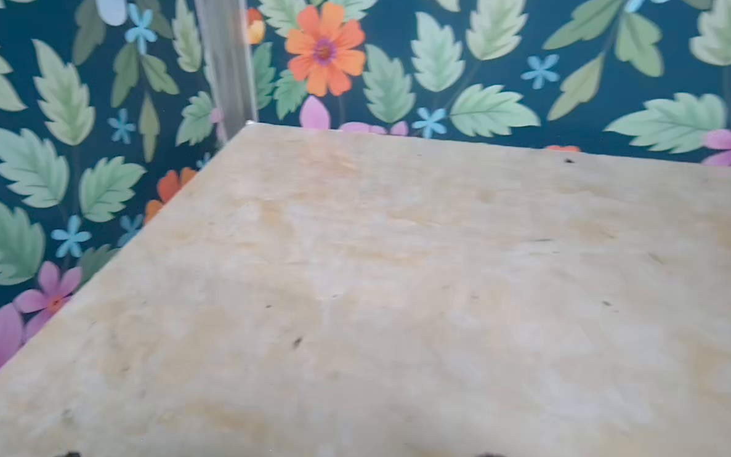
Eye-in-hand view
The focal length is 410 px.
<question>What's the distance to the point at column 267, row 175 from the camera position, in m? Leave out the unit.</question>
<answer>0.413</answer>
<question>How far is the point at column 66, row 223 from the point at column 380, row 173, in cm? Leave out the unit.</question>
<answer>29.1</answer>
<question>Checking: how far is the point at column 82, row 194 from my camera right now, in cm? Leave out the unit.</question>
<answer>32.8</answer>
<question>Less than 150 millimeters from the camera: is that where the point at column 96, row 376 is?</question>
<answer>No</answer>
